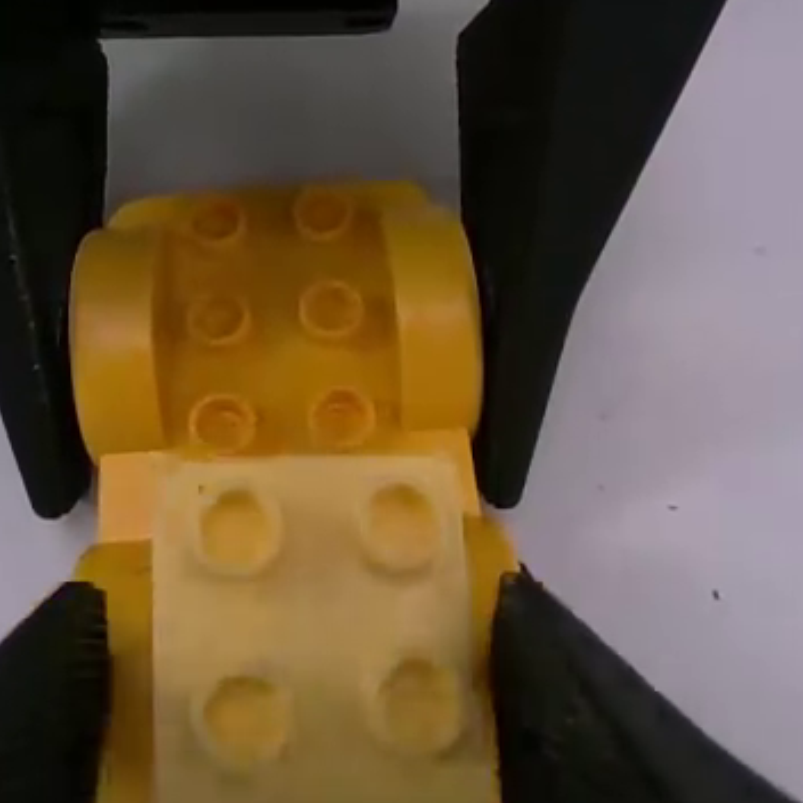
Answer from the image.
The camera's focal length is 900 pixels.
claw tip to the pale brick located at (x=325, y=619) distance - 1.2 centimetres
